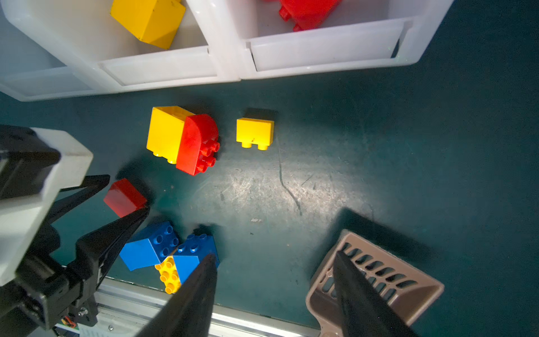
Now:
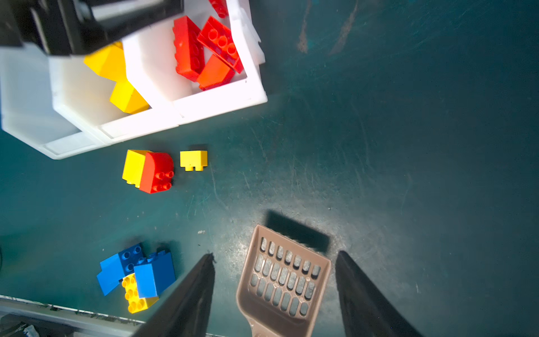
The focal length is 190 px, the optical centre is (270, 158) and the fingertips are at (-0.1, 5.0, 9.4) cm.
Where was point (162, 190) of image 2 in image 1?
[207, 169]
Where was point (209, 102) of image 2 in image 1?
[310, 52]
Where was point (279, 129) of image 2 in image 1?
[398, 107]
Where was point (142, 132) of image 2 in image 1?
[176, 82]
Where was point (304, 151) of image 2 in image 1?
[428, 145]
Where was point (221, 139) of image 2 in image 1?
[300, 107]
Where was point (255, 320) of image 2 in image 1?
[325, 320]
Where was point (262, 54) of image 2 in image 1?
out of view
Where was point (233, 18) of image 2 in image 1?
out of view
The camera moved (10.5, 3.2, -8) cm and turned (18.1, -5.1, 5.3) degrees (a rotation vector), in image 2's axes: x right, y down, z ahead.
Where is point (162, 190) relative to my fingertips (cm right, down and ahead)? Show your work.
Match in image 1: (207, 169)
Lens distortion: small
Corrected for the turn = (207, 169) rotated by (-18.1, 5.1, -5.3) degrees = (226, 237)
Disparity in x = 226 - 162 = 64 px
Pixels from centre = 226 - 270 = -44 px
Depth = (focal length · move right - pixels from centre · move ahead) / disparity = (190 · 10.5 - (-44) · (-8)) / 64 = (1995 - 352) / 64 = 1643 / 64 = 25.7 cm
Right of the camera = (x - centre x) · depth / focal length = (162 - 270) · 25.7 / 190 = -14.6 cm
Down from the camera = (y - centre y) · depth / focal length = (190 - 158) · 25.7 / 190 = 4.3 cm
From the fingertips = (right, down, depth) - fingertips = (-14.6, 4.3, 25.7) - (-0.1, 5.0, 9.4) = (-14.5, -0.7, 16.3) cm
Would the fingertips close on that exact spot? no
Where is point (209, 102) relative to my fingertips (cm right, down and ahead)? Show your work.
Match in image 1: (310, 52)
Lens distortion: small
Corrected for the turn = (310, 52) rotated by (-18.1, 5.1, -5.3) degrees = (316, 116)
Disparity in x = 316 - 209 = 107 px
Pixels from centre = 316 - 270 = 46 px
Depth = (focal length · move right - pixels from centre · move ahead) / disparity = (190 · 10.5 - 46 · (-8)) / 107 = (1995 - (-368)) / 107 = 2363 / 107 = 22.1 cm
Right of the camera ≈ -7.2 cm
Down from the camera ≈ -6.0 cm
From the fingertips = (right, down, depth) - fingertips = (-7.2, -6.0, 22.1) - (-0.1, 5.0, 9.4) = (-7.1, -11.0, 12.7) cm
Would the fingertips close on that exact spot? no
